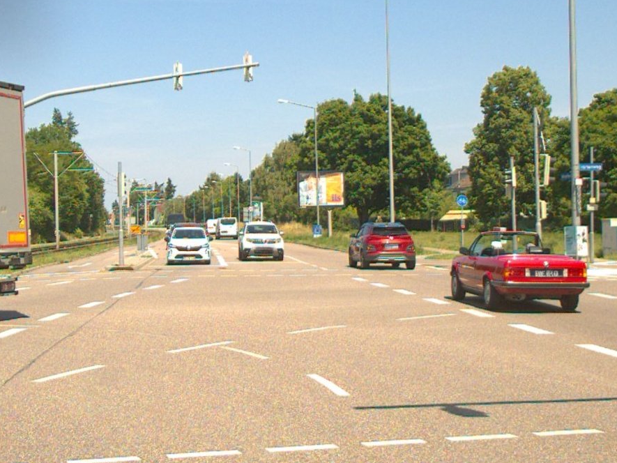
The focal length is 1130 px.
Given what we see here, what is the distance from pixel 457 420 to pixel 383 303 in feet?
41.0

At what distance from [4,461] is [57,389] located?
3.09m

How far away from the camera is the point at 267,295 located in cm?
2419

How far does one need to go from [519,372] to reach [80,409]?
15.5 feet

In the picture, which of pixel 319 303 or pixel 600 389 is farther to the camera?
pixel 319 303

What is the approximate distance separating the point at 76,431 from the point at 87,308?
13253 mm

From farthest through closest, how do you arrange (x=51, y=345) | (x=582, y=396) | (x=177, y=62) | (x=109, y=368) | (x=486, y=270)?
(x=177, y=62) → (x=486, y=270) → (x=51, y=345) → (x=109, y=368) → (x=582, y=396)

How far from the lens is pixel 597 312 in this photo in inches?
782

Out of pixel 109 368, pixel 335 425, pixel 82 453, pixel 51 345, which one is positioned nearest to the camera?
pixel 82 453

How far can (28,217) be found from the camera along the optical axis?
18458 mm

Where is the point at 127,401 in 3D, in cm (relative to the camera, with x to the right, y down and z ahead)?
(-159, 143, 986)

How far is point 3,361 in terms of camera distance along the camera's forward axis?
42.0 feet

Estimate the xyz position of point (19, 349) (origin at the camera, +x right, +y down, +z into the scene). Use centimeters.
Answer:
(-364, 143, 1398)

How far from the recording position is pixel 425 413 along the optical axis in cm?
926

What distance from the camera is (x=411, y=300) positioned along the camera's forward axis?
73.1ft

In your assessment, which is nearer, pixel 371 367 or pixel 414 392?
pixel 414 392

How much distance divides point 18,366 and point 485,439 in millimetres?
6037

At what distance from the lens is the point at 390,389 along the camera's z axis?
1062 centimetres

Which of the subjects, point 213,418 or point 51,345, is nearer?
point 213,418

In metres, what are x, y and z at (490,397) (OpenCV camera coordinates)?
(1.58, 1.38, 10.06)

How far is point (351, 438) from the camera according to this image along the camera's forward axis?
8.09 m

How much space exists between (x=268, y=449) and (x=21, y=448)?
1696mm

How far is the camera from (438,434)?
27.2ft
